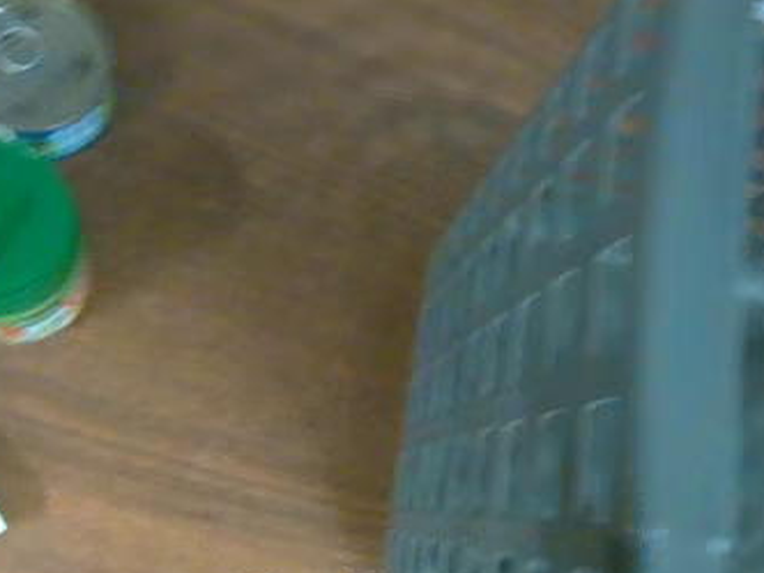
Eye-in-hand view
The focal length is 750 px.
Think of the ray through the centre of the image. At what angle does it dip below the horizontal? 67 degrees
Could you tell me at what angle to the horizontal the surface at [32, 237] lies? 8 degrees
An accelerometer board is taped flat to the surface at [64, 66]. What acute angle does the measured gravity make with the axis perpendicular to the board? 4 degrees
